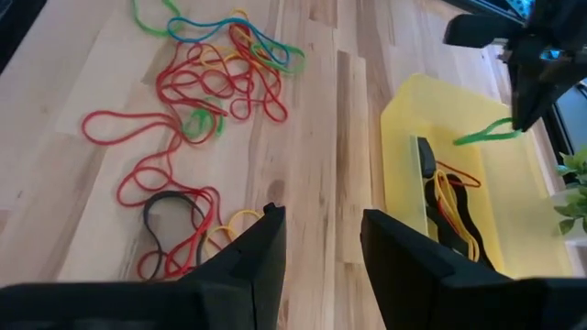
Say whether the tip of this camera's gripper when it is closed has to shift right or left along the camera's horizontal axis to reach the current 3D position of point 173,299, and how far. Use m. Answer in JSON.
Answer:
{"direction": "left", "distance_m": 0.025}

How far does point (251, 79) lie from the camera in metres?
0.333

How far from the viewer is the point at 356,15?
1.471ft

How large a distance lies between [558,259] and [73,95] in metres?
0.516

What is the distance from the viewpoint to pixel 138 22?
31.0 centimetres

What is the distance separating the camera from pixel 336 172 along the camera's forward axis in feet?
1.072

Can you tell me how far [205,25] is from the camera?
1.114ft

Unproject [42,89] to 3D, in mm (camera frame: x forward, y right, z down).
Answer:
(253, -222, -66)

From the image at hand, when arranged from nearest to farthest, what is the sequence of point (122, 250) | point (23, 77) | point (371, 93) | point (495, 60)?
point (122, 250) → point (23, 77) → point (371, 93) → point (495, 60)

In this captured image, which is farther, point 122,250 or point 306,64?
point 306,64

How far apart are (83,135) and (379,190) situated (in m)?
0.294

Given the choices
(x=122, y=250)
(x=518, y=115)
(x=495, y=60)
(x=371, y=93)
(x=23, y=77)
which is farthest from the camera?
(x=495, y=60)

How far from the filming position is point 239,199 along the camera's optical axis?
27.7cm

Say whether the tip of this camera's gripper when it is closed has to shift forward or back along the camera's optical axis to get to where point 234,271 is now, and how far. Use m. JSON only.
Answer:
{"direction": "back", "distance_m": 0.048}

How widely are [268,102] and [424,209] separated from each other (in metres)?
0.194

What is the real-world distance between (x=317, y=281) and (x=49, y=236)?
0.216m

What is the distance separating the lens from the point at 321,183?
1.032ft

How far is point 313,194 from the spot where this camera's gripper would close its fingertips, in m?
0.197

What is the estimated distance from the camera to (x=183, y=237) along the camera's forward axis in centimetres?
24.8

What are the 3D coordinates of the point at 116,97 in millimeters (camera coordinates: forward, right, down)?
(273, -170, -63)

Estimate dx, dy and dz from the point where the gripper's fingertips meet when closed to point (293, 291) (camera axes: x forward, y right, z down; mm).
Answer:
(153, -16, 93)

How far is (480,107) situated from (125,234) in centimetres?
42.3

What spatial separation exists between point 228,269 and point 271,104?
0.284 metres

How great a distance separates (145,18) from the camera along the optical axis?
317mm

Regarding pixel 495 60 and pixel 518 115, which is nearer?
pixel 518 115

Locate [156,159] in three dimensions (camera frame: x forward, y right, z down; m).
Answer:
(0.265, -0.128, -0.005)
